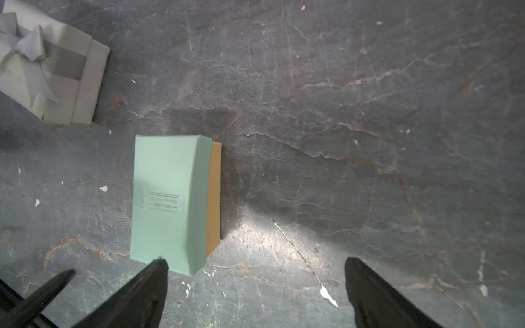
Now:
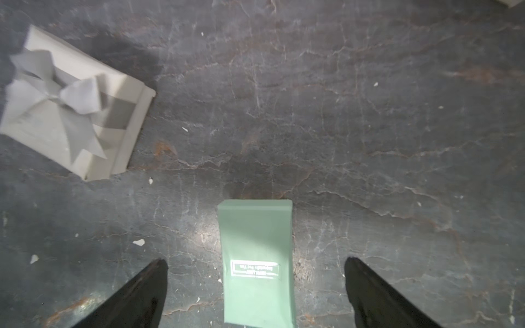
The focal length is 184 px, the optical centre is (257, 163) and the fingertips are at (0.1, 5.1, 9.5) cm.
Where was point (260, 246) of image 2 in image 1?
[167, 176]
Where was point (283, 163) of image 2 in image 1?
[214, 106]
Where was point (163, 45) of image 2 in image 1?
[114, 5]
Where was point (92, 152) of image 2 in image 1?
[45, 95]
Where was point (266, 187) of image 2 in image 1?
[200, 132]
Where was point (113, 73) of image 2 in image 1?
[56, 24]
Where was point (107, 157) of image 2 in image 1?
[60, 102]
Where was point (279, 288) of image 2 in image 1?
[181, 223]
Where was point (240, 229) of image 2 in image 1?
[152, 160]
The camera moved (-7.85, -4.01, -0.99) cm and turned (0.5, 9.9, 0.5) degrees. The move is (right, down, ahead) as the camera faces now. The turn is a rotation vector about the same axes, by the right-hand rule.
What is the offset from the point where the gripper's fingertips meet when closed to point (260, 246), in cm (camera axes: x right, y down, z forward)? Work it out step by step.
Match in image 1: (167, 176)
Lens distortion: small
With the camera's turn undone = (167, 176) rotated by (-0.5, -9.9, -0.5) degrees = (124, 180)
Shift in x = 124 - 260 = -136 px
Pixels from centre = 124 - 257 = -133 px
Depth = (focal length * move right - pixels from centre * move ahead) / shift = (184 * (-7.85) - (-133) * (-0.99)) / (-136) = (-1444.4 - 131.67) / (-136) = -1576.07 / (-136) = 11.6 cm
Right of the camera ≈ 0.2 cm
Down from the camera ≈ 4.8 cm
Offset = (right, down, depth) - fingertips = (0.2, 4.8, 11.6) - (0.1, 5.1, 9.5) = (0.1, -0.3, 2.1) cm
If I closed now, would that point be between the fingertips? no
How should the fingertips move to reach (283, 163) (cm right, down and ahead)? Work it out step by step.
Match in image 1: (214, 106)
Lens distortion: small
With the camera's turn undone = (214, 106) rotated by (-0.5, -9.9, -0.5) degrees = (178, 105)
Shift in x = 178 - 283 = -105 px
Pixels from centre = 178 - 257 = -79 px
Depth = (focal length * move right - pixels from centre * move ahead) / shift = (184 * (-7.85) - (-79) * (-0.99)) / (-105) = (-1444.4 - 78.21) / (-105) = -1522.61 / (-105) = 14.5 cm
Right of the camera = (x - centre x) * depth / focal length = (283 - 257) * 14.5 / 184 = 2.0 cm
Down from the camera = (y - centre y) * depth / focal length = (163 - 163) * 14.5 / 184 = 0.0 cm
Offset = (right, down, depth) - fingertips = (2.0, 0.0, 14.5) - (0.1, 5.1, 9.5) = (1.9, -5.1, 5.0) cm
If I closed now, would that point be between the fingertips? no
